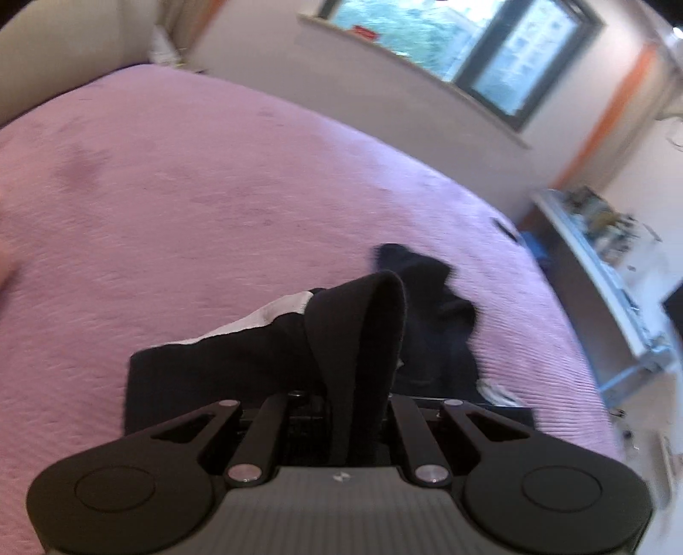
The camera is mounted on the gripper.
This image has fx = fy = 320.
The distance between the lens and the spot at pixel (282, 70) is 1445 millimeters.
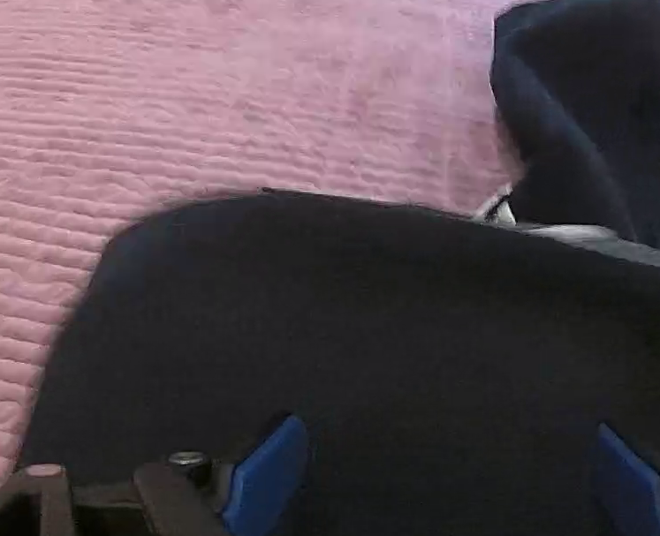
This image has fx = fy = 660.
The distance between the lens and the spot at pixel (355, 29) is 457 millimeters.
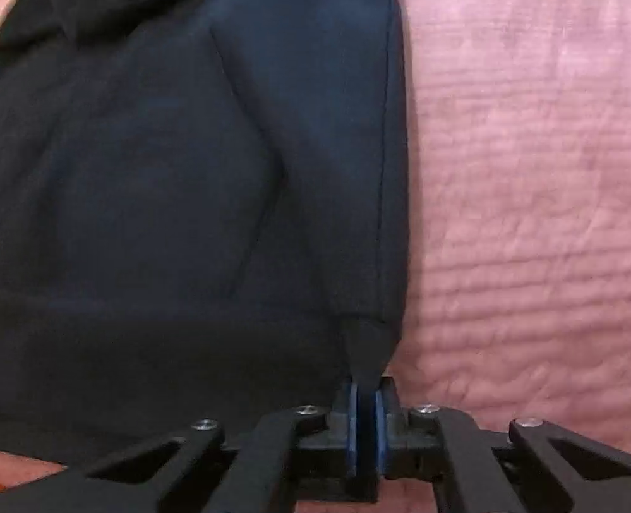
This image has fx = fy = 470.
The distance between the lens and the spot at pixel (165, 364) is 171 millimeters.
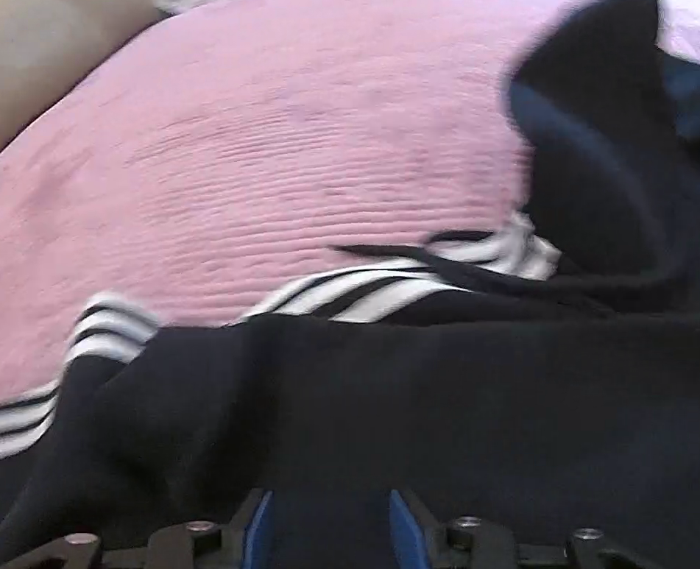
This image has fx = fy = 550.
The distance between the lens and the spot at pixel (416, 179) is 354 millimeters.
